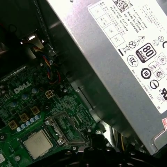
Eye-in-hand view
The cpu at (37, 143) has a width of 0.033 m.
